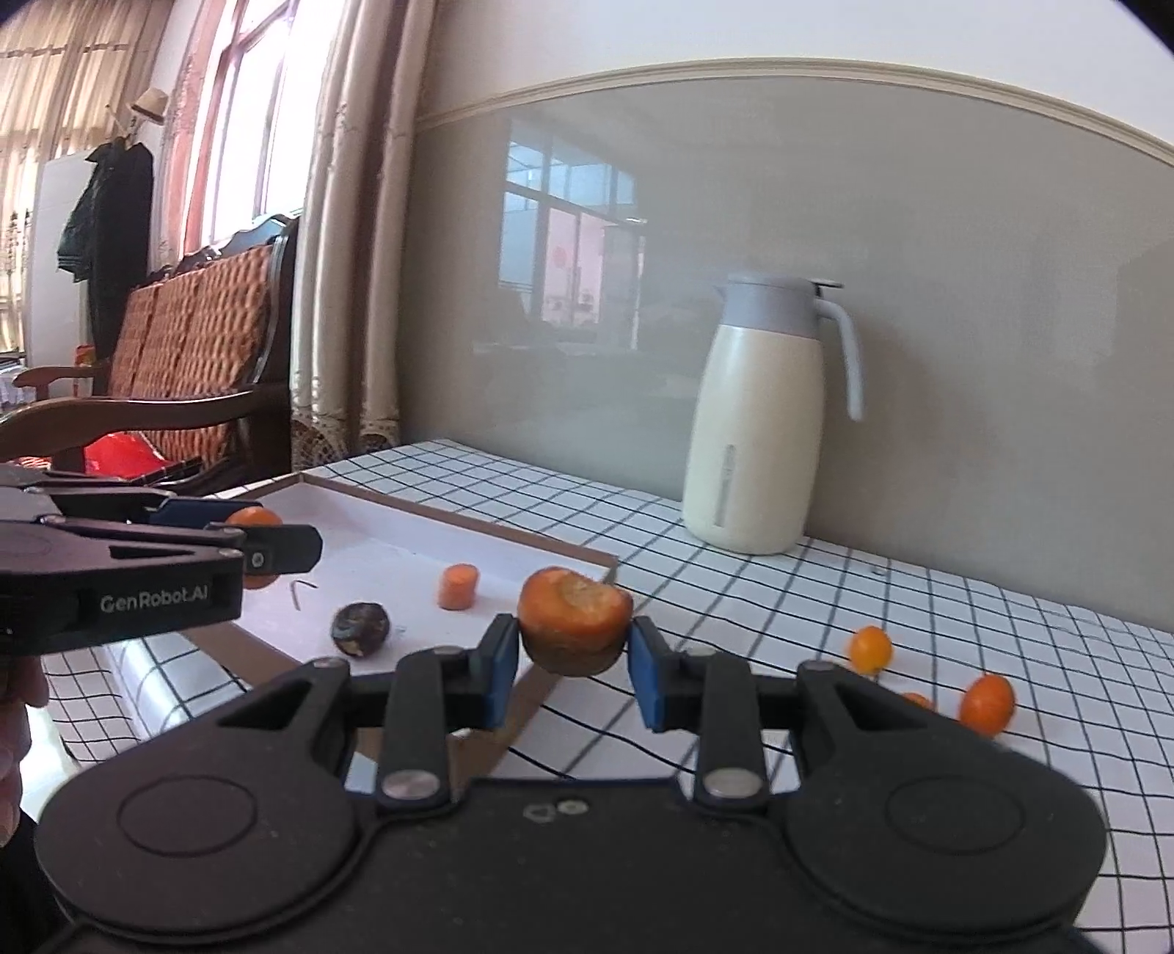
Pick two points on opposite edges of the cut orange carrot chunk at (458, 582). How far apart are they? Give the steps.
Physical span ~ 3.4 cm
Edge pixels: (453, 610), (462, 564)
Span in pixels = sqrt((462 - 453)**2 + (610 - 564)**2) = 47 px
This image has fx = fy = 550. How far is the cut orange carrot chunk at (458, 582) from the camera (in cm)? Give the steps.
Distance from the camera = focal length * physical span / span in pixels = 550 * 3.4 / 47 = 39.8 cm
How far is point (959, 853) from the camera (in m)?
0.038
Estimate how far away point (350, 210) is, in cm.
71.8
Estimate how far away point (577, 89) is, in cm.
61.0
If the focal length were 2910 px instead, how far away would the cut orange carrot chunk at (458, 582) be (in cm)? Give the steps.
Distance from the camera = focal length * physical span / span in pixels = 2910 * 3.4 / 47 = 210.5 cm
